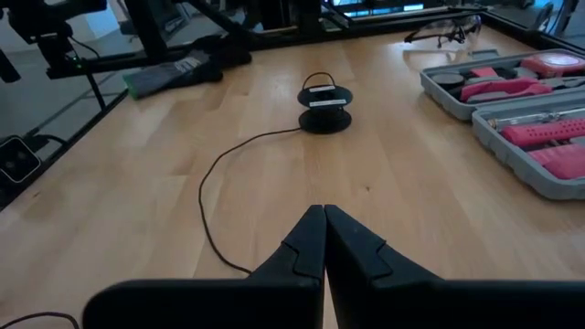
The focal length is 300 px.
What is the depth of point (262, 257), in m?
0.232
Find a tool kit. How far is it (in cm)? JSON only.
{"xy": [525, 122], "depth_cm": 29.8}
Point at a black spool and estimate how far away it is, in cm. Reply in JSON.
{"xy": [325, 119], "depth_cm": 35.8}
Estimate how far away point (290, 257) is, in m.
0.066
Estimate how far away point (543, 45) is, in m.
0.470
